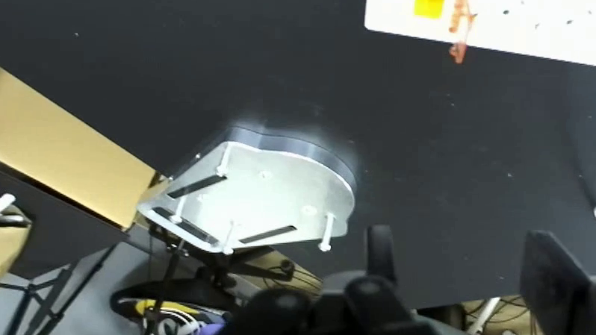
From this vantage point, how far off is the spot at pixel <160, 245>? A rough figure will do.
Looks like 2.3 metres.

Depth of the spot at pixel <138, 315> minus depth of the spot at pixel <537, 86>? A rough figure will do.
Close to 1.6 metres.

Please tell me the depth of the spot at pixel <78, 330> as seen from the camera. A rough figure will do.
Depth: 2.1 metres.

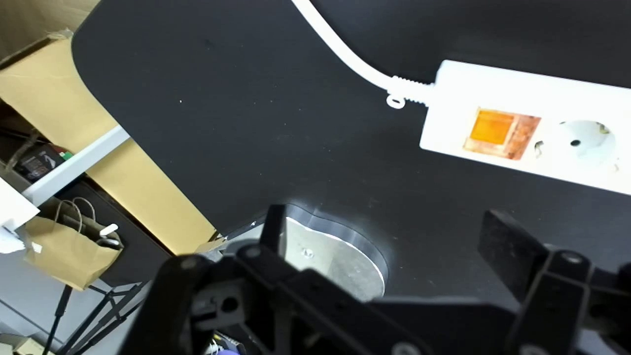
From this vantage point, how far off is the strip located at <543, 98>? A rough figure will do.
Looks like 0.2 metres.

Depth of the spot at pixel <171, 194> minus depth of the spot at pixel <306, 226>? A rough figure will do.
Close to 0.8 metres.

Please tell me the depth of the spot at pixel <41, 95> as seen from the camera. A rough figure will do.
Depth: 1.0 metres.

